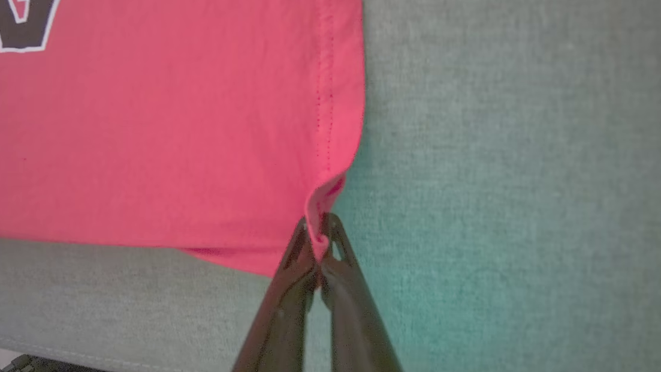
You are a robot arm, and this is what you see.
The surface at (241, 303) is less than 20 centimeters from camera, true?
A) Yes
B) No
A
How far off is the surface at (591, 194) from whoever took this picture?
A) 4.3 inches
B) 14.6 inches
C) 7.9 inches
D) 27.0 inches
A
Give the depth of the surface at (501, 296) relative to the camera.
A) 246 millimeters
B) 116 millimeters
B
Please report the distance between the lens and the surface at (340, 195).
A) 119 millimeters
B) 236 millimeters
A
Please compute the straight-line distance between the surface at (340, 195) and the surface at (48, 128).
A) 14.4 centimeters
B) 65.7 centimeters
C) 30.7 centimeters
A
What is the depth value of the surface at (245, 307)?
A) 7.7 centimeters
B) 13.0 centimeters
B
